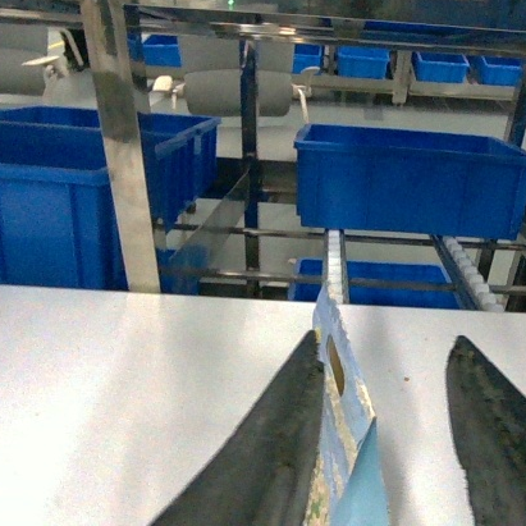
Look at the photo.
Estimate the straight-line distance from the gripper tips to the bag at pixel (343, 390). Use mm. 226
